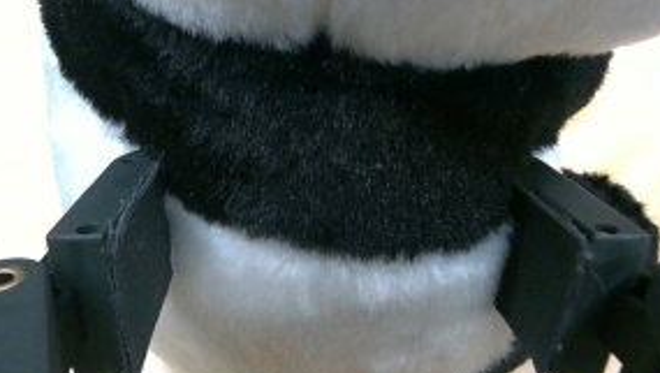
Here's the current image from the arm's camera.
checking depth order, point column 35, row 221 or point column 154, row 207 nearer the camera?
point column 154, row 207

